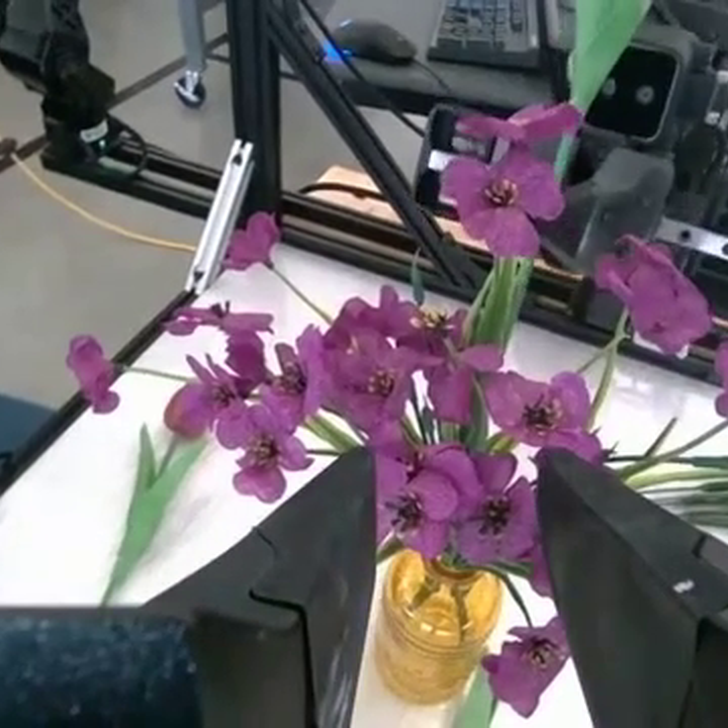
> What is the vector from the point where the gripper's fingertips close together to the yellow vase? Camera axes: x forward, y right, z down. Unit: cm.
22.5, 1.2, 10.3
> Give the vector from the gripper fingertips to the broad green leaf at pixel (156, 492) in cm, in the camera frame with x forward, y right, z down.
34.8, -17.7, 7.0
